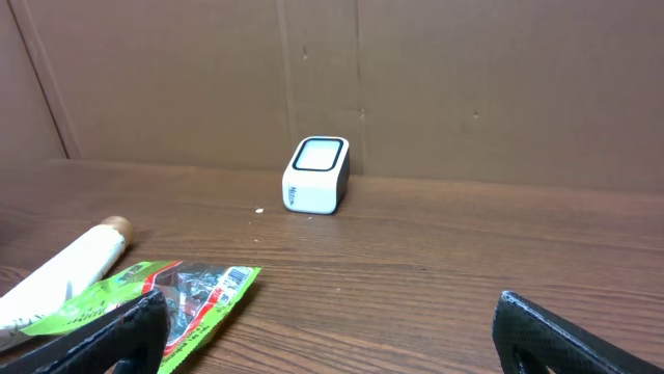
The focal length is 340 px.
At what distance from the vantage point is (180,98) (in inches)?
29.22

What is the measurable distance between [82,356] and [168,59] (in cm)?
77.3

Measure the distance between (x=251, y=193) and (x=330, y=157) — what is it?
0.176 metres

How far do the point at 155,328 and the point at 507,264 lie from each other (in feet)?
1.324

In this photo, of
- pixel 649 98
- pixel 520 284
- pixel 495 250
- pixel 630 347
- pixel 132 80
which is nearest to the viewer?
pixel 630 347

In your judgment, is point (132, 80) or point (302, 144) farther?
point (132, 80)

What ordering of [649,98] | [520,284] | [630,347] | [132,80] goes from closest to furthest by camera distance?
1. [630,347]
2. [520,284]
3. [649,98]
4. [132,80]

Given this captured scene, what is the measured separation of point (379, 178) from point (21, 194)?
75.4 cm

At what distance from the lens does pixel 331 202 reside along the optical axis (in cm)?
52.0

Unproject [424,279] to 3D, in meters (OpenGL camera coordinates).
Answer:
(0.109, -0.107, -0.380)

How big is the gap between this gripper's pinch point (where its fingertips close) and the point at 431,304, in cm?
28.6

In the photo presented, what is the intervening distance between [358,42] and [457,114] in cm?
21.1

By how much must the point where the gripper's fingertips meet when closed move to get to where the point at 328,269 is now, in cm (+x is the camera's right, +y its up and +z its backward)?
(-0.1, -6.7, -31.5)

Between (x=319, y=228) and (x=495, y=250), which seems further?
(x=319, y=228)

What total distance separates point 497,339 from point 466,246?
0.365 m

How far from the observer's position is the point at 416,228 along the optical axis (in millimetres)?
479

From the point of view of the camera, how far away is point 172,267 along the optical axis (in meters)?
0.380

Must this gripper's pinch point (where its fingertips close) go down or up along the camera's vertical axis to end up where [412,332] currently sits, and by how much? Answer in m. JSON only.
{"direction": "down", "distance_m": 0.104}

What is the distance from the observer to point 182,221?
21.48 inches

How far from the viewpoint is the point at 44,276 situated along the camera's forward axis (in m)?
0.367

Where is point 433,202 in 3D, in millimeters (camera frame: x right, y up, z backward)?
(169, -27, -546)

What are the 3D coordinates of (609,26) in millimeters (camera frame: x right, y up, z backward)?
(391, 222, -465)

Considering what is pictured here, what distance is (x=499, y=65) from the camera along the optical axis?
52.7 cm

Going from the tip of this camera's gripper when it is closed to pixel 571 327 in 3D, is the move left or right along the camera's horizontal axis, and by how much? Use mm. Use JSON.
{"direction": "right", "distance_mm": 51}

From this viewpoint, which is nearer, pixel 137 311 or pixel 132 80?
pixel 137 311

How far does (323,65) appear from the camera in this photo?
614mm

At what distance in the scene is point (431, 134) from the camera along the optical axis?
60.3 centimetres
